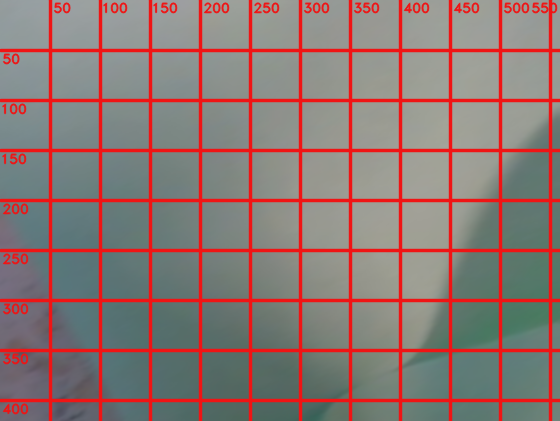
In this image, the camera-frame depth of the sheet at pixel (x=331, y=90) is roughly 0.085m.
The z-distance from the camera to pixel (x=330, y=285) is 0.087m.
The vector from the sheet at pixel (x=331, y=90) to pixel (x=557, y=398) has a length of 0.047m.
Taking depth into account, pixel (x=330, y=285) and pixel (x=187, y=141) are 0.023m apart.
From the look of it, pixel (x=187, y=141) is 0.085m from the camera.
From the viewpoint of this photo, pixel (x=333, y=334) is 0.088m away.
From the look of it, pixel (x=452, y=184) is 0.086m from the camera.
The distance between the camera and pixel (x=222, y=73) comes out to 0.084m.
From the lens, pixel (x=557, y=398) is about 0.089m away.
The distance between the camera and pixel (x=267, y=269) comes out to 0.087m.
